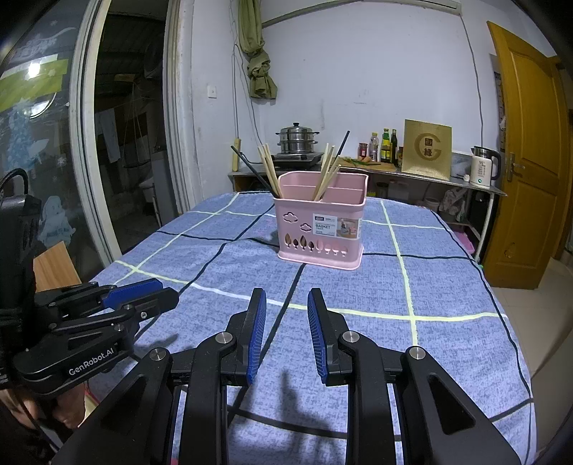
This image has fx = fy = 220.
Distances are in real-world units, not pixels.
<question>Give me the direct distance from point column 395, row 69 to point column 155, row 99.</question>
<answer>The vector from point column 395, row 69 to point column 155, row 99 has a length of 2726 millimetres.</answer>
<question>Give me the direct distance from point column 303, row 357 to point column 123, row 145.</question>
<answer>The vector from point column 303, row 357 to point column 123, row 145 has a length of 3423 millimetres.</answer>
<question>Give me the direct distance from point column 229, row 313 to point column 388, row 362.</question>
<answer>The vector from point column 229, row 313 to point column 388, row 362 has a length of 245 millimetres.</answer>
<question>Along the viewing direction, how far away is point column 155, row 99?</question>
<answer>Seen from the camera, point column 155, row 99 lies at a depth of 2052 millimetres.</answer>
<question>Which of point column 395, row 69 and point column 388, row 362 is the camera farther from?</question>
<answer>Checking point column 395, row 69 against point column 388, row 362, the farther from the camera turns out to be point column 395, row 69.</answer>
